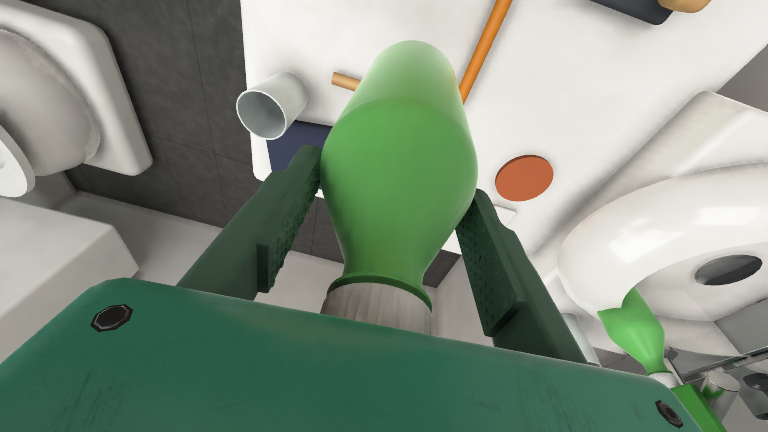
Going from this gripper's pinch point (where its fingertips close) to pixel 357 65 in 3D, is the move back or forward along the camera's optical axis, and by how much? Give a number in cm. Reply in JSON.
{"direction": "forward", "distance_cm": 21.0}

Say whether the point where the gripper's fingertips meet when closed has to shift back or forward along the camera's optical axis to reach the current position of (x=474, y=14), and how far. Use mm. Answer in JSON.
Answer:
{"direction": "forward", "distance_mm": 162}

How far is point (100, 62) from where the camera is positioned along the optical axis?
1134 mm

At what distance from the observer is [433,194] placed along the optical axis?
9.4 centimetres

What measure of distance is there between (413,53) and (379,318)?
0.539 feet

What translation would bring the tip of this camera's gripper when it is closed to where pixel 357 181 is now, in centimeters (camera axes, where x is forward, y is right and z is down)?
(-5.0, -1.4, 0.6)

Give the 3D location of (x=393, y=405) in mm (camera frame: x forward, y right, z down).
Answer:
(39, 1, 27)

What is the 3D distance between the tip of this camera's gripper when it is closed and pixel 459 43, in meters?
0.276

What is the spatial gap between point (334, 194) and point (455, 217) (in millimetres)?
48

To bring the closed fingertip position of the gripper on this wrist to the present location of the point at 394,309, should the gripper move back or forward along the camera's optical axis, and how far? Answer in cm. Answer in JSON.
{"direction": "back", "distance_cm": 8.0}

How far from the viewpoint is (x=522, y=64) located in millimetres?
333

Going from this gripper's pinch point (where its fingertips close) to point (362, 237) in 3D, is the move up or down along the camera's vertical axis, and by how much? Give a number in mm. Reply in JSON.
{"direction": "down", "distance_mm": 25}

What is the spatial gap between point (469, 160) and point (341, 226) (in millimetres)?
58

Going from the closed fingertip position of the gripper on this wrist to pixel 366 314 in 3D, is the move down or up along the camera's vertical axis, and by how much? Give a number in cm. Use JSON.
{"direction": "down", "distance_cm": 4.1}

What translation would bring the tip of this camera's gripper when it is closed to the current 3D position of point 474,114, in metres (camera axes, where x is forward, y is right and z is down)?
(0.234, 0.122, -0.124)

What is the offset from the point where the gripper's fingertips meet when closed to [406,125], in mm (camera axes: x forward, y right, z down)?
(-46, 3, -15)

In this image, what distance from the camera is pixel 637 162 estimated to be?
38.2 cm

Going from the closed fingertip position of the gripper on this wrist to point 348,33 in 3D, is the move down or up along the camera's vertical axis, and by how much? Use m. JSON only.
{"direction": "up", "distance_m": 0.206}

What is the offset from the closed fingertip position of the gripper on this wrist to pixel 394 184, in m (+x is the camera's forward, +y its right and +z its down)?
(-0.055, -0.002, 0.008)

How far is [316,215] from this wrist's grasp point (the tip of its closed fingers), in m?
1.652
